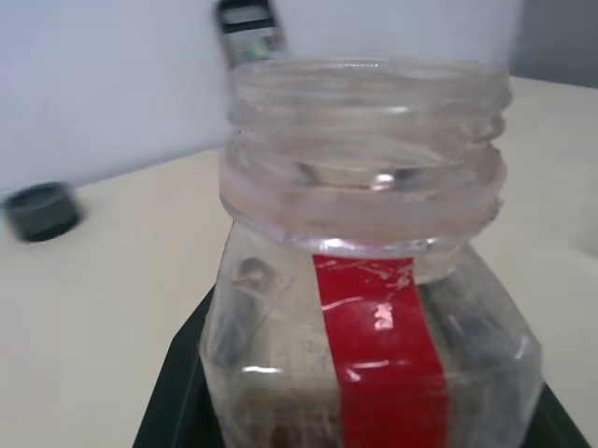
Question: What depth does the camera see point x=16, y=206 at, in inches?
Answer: 14.7 inches

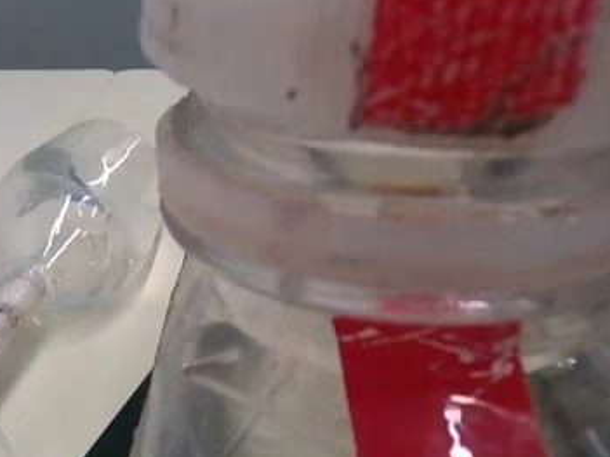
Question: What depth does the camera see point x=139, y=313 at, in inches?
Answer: 11.8 inches

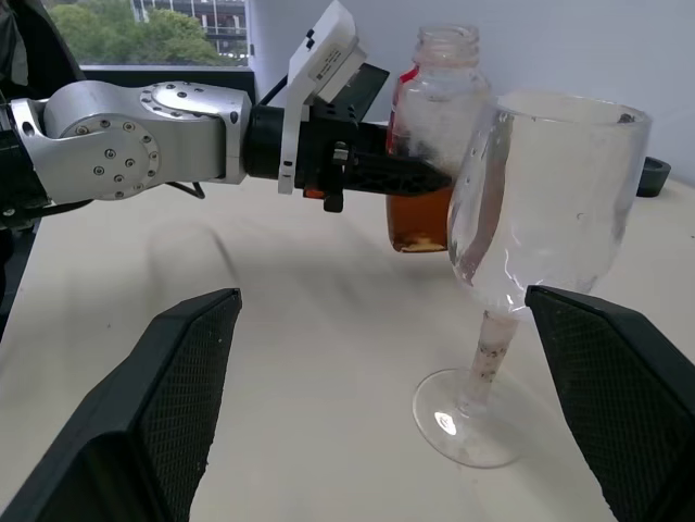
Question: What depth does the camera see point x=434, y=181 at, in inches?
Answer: 12.5 inches

